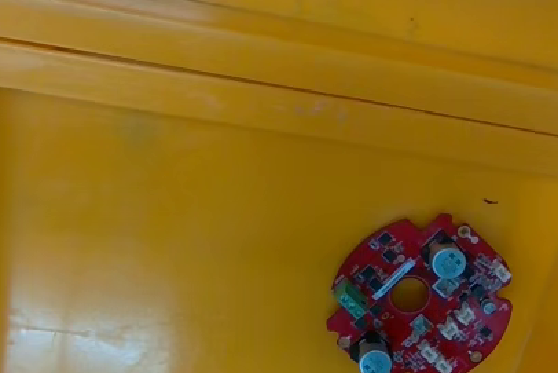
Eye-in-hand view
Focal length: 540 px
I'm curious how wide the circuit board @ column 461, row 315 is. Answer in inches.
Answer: 3.4
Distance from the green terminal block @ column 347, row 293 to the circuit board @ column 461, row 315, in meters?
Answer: 0.062
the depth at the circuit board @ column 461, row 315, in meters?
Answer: 0.274
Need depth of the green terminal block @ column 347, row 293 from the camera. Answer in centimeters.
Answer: 26.3
